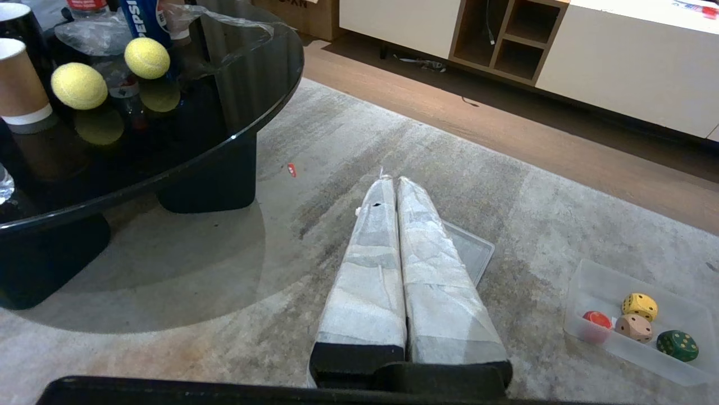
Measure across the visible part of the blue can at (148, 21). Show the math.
Real size ≈ 6.3 cm
Edges: (130, 29), (164, 16)
Size in the image = √((164 − 130)² + (29 − 16)²) = 36 px
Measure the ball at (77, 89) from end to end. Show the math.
Real size ≈ 6.5 cm
Edges: (69, 106), (89, 66)
Size in the image = √((89 − 69)² + (106 − 66)²) = 45 px
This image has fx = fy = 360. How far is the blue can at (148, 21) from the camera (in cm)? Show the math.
Depth = focal length × real size ÷ size in the image = 360 × 6.3 ÷ 36 = 63.0 cm
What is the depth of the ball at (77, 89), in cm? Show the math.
Depth = focal length × real size ÷ size in the image = 360 × 6.5 ÷ 45 = 52.0 cm
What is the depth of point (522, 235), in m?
1.00
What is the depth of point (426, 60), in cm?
177.8
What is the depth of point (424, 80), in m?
1.65
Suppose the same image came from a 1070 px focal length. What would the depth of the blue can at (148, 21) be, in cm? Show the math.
Depth = focal length × real size ÷ size in the image = 1070 × 6.3 ÷ 36 = 187.2 cm
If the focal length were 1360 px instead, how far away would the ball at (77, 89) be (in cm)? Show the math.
Depth = focal length × real size ÷ size in the image = 1360 × 6.5 ÷ 45 = 196.4 cm
